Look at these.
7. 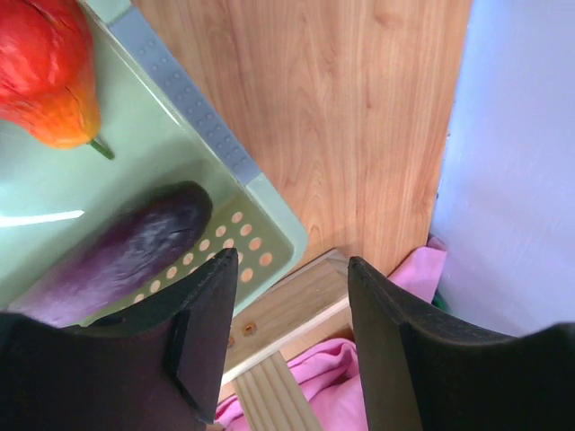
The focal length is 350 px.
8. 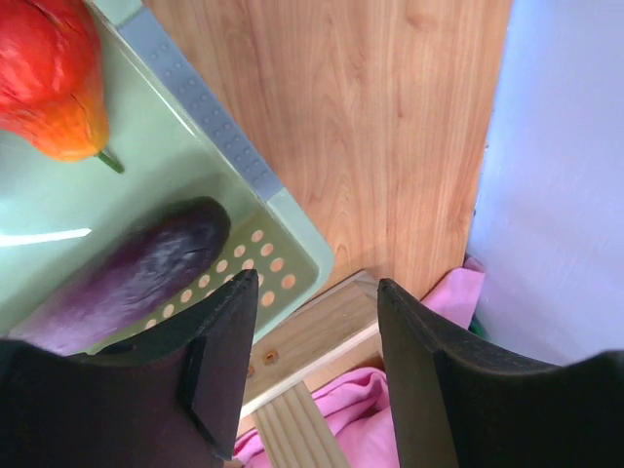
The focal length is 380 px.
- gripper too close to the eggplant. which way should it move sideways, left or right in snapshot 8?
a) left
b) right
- b
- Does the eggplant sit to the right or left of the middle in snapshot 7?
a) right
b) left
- b
